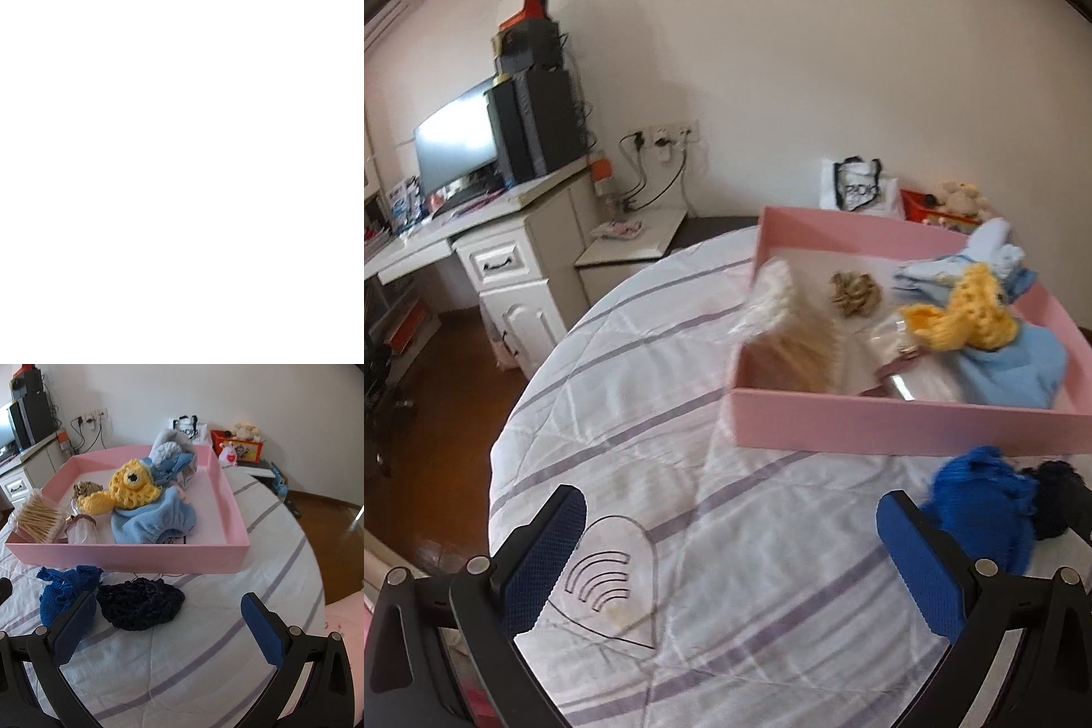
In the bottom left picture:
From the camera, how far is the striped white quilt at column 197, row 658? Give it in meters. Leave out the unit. 0.126
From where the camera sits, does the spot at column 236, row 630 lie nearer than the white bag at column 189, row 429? yes
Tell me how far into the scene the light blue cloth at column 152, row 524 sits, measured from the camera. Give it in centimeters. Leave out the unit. 15.8
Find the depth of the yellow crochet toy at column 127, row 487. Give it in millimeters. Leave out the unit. 186
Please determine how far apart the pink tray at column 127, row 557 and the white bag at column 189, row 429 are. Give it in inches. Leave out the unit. 44.4
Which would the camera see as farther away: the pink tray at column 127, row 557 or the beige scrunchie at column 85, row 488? beige scrunchie
